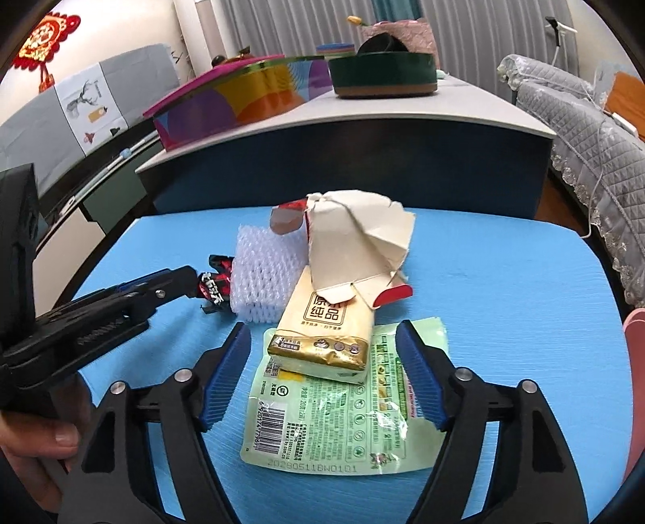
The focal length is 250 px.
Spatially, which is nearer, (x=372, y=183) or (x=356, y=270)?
(x=356, y=270)

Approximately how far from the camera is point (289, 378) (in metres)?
0.141

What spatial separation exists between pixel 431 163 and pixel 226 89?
249 mm

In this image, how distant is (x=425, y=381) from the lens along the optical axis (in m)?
0.077

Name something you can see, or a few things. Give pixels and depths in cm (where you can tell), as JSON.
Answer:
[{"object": "torn cardboard carton", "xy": [358, 241], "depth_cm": 14.5}, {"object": "gold tissue pack", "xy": [326, 327], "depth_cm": 13.5}, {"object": "pink bin", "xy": [634, 362]}, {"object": "flat green packet", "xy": [334, 415], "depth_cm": 12.1}]

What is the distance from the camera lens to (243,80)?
21.9cm

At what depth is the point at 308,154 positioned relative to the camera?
0.235 meters

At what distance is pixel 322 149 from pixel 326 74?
0.260 m

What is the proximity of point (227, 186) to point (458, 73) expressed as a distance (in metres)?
2.028

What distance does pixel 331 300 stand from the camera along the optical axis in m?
0.144

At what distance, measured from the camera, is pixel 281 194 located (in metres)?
0.283

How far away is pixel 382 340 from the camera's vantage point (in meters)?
0.153

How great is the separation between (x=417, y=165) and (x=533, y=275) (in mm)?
146

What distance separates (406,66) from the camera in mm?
202

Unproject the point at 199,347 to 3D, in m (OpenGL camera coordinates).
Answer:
(-0.100, -0.068, -0.177)

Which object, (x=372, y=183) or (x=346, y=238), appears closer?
(x=346, y=238)

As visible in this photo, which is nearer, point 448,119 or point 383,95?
point 448,119

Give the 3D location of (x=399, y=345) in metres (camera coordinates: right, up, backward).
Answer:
(0.037, -0.039, -0.110)
